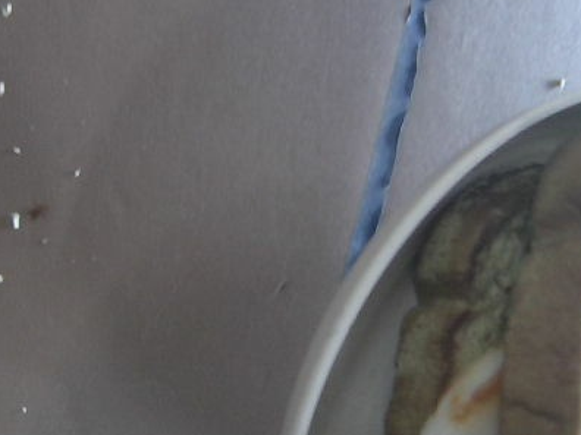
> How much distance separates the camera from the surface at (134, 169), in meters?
It's roughly 0.186 meters from the lens.
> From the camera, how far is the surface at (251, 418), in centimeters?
Depth: 22.2 centimeters.
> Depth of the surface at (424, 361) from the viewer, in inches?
It's 6.7 inches away.
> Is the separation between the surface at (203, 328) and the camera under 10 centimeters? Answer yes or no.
No.
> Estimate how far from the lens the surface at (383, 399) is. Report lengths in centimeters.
It's roughly 17.9 centimeters from the lens.
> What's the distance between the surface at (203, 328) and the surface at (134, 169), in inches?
Looks like 2.1 inches.
